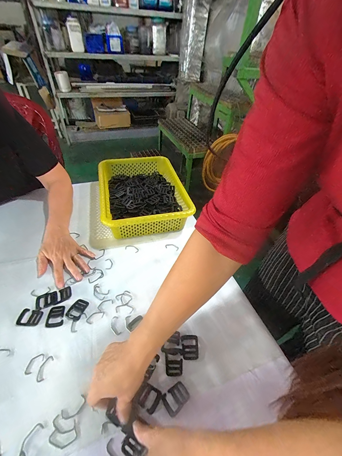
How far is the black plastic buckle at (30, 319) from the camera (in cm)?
41.8
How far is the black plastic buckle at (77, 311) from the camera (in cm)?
43.6
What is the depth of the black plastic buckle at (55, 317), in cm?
42.1
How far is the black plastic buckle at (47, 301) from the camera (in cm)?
44.3
